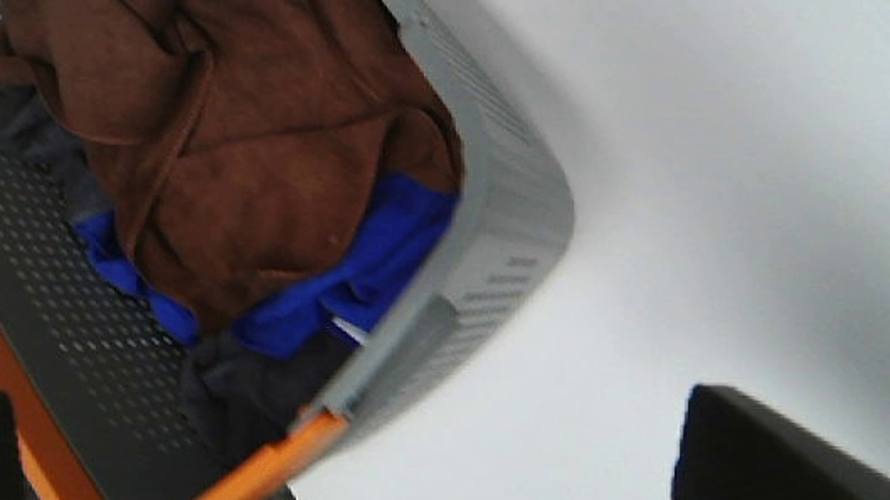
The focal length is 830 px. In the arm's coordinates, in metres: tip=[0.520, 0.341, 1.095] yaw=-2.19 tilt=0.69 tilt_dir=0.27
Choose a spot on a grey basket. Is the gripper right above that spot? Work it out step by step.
Grey basket: at (487, 234)
Where the gripper would land: (714, 328)
Error right in the image ≈ -0.051 m
Error up in the image ≈ 0.039 m
Image right, in the arm's axes = (cos(yaw), sin(yaw)) = (cos(-2.19), sin(-2.19)) = (-0.580, -0.814)
Image up, in the arm's axes = (-sin(yaw), cos(yaw)) = (0.814, -0.580)
Move = error right × image right + error up × image up = -0.051 × (-0.580, -0.814) + 0.039 × (0.814, -0.580) = (0.061, 0.019) m
Target = tip + move = (0.520, 0.341) + (0.061, 0.019) = (0.581, 0.360) m
Length of the move = √(0.061² + 0.019²) = 0.064 m
Lined up (within 0.02 m)? 0.064 ≥ 0.02, so no
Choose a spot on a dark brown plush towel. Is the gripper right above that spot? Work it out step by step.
Dark brown plush towel: at (219, 83)
Where the gripper would land: (714, 328)
Error right in the image ≈ -0.255 m
Error up in the image ≈ 0.135 m
Image right, in the arm's axes = (cos(yaw), sin(yaw)) = (cos(-2.19), sin(-2.19)) = (-0.580, -0.814)
Image up, in the arm's axes = (-sin(yaw), cos(yaw)) = (0.814, -0.580)
Move = error right × image right + error up × image up = -0.255 × (-0.580, -0.814) + 0.135 × (0.814, -0.580) = (0.258, 0.129) m
Target = tip + move = (0.520, 0.341) + (0.258, 0.129) = (0.778, 0.470) m
Length of the move = √(0.258² + 0.129²) = 0.288 m
Lined up (within 0.02 m)? 0.288 ≥ 0.02, so no
